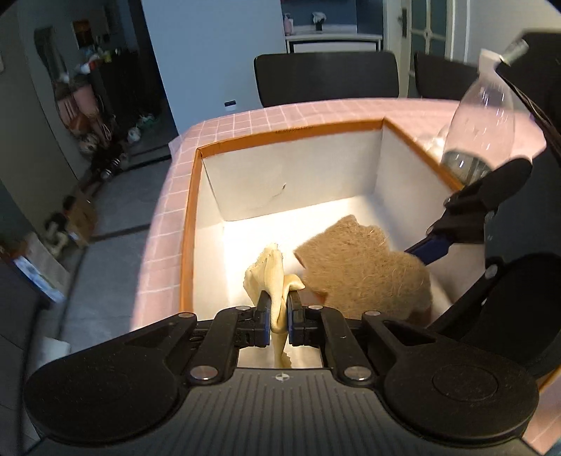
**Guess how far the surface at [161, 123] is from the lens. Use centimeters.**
258.9

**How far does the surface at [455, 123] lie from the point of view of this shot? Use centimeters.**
16.8

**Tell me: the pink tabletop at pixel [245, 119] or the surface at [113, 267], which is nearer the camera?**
pink tabletop at pixel [245, 119]

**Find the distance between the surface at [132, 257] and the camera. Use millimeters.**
1308

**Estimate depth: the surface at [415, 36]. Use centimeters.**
122.9

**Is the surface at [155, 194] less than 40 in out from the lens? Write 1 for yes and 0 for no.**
0

